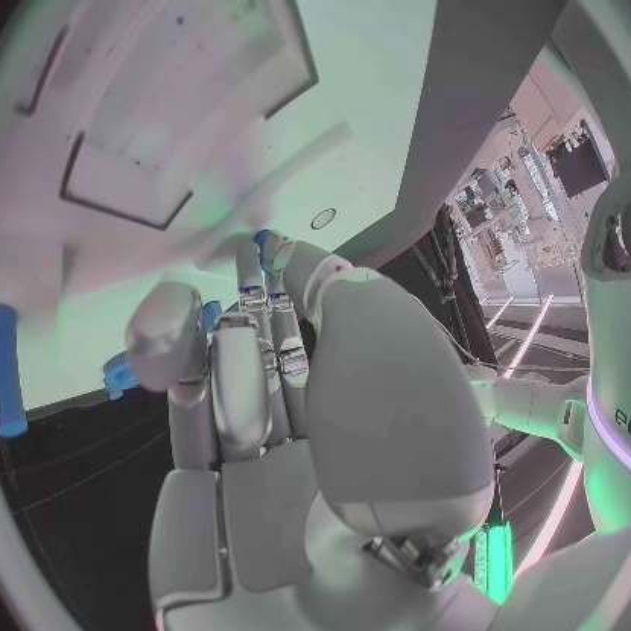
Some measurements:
| proximity winner pixel x=206, y=266 vs pixel x=335, y=239 | pixel x=206, y=266 |
| proximity winner pixel x=476, y=195 vs pixel x=304, y=120 | pixel x=304, y=120 |
| depth at pixel x=377, y=122 | 9 centimeters |
| depth reading for pixel x=212, y=242 | 11 centimeters |
| pixel x=161, y=254 camera distance | 9 centimeters |
| pixel x=206, y=266–pixel x=212, y=242 distance | 2 centimeters |
